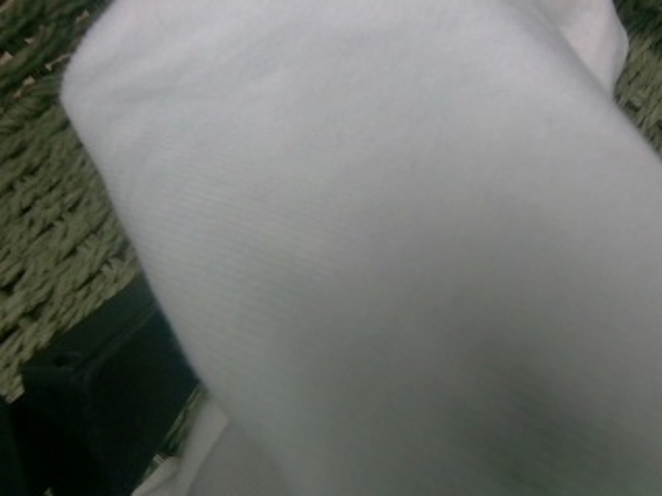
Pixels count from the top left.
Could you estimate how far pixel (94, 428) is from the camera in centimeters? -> ~6.3cm.
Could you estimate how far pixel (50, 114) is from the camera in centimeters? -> ~13.8cm.
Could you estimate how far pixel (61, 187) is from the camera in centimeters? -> ~12.8cm.
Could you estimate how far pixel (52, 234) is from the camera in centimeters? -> ~12.5cm.
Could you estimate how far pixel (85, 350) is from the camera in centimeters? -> ~6.5cm.
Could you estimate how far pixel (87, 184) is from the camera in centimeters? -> ~12.8cm.
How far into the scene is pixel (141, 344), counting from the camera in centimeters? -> ~7.2cm.
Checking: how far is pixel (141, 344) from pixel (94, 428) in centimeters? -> ~1.3cm.
